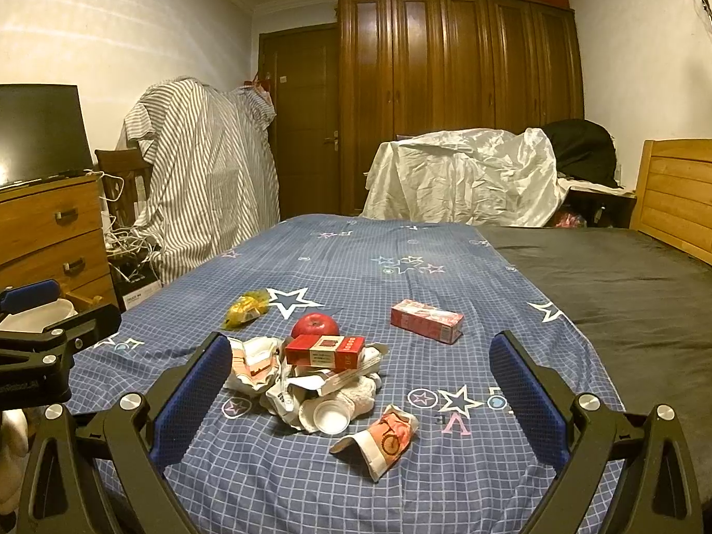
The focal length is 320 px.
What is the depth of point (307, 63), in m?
2.490
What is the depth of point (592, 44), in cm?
147.9
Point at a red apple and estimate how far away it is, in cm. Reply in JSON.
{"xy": [314, 325], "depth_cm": 45.2}
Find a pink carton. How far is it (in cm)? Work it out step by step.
Pixel: (427, 321)
Endpoints: (390, 311), (461, 331)
Size in pixels = √((461 - 390)² + (331 - 311)²) = 74 px
Real size ≈ 13.0 cm
Distance from the camera = focal length · real size / size in pixels = 320 · 13.0 / 74 = 56.2 cm
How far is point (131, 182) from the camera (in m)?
1.318
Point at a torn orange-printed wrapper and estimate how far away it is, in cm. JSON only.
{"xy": [383, 438], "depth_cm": 25.5}
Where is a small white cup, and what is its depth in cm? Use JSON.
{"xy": [330, 416], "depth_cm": 31.1}
